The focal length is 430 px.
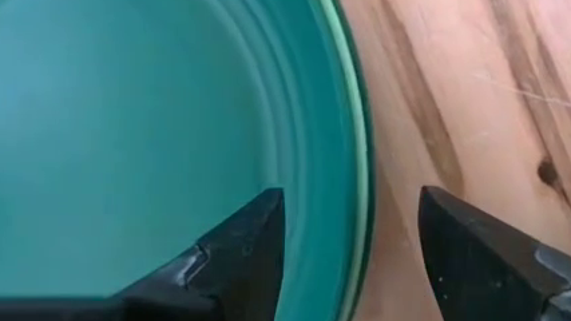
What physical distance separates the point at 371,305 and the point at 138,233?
97 mm

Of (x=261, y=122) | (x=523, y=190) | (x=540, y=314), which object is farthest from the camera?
(x=261, y=122)

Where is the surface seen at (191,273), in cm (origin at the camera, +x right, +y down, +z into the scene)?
(-1.3, 1.6, 6.5)

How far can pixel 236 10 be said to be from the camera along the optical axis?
0.158 m

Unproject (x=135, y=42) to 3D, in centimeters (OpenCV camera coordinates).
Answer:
(-6.0, -4.8, 17.7)

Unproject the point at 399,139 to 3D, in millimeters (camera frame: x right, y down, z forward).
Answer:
(40, -7, 150)

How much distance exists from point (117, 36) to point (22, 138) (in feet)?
0.209

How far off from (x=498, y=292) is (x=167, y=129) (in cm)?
13.8

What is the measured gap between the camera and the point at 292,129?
0.155m

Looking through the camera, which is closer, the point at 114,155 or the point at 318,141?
the point at 318,141

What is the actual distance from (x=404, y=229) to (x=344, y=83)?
0.188 ft

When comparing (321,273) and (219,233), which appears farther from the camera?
(321,273)

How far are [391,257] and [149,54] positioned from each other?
122mm

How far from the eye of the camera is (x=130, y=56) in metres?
0.178

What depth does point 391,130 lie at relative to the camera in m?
0.151

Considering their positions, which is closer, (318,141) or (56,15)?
(318,141)

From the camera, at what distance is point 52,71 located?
18.9 centimetres

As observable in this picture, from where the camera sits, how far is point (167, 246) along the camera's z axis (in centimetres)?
17.9

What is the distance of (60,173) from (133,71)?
55mm

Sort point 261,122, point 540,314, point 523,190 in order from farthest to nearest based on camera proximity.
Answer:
point 261,122
point 523,190
point 540,314

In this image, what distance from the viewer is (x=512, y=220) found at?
0.452ft

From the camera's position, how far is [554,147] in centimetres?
13.1

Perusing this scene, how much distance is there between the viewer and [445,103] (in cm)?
14.3
